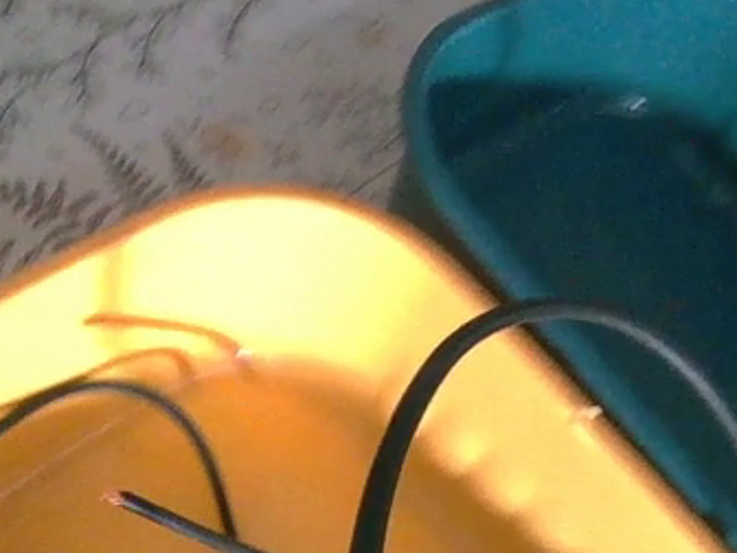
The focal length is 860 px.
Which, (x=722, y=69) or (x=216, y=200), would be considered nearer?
(x=216, y=200)

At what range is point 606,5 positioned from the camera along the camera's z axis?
0.925 feet

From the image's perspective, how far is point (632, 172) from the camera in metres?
0.31

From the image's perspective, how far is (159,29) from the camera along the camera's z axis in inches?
11.68

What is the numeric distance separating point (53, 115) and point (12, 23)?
0.04 meters

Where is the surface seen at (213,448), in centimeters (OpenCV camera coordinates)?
(-4.0, 4.5, 22.0)

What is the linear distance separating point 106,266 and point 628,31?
20.7 cm

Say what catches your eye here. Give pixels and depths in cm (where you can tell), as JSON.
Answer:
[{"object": "orange bin", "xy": [297, 308], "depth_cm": 21.5}, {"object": "black cable", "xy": [393, 444]}]

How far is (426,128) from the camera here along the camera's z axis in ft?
0.70

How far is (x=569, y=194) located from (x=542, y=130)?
0.03m

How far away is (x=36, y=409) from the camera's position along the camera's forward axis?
0.617ft

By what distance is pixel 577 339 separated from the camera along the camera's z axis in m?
0.19

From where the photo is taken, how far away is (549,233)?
11.33 inches

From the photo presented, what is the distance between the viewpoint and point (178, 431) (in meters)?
0.22

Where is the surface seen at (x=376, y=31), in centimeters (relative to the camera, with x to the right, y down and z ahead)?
(0.3, -9.0, 32.4)

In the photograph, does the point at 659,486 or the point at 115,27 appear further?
the point at 115,27

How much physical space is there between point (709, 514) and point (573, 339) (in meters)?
0.05

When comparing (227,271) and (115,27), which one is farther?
(115,27)
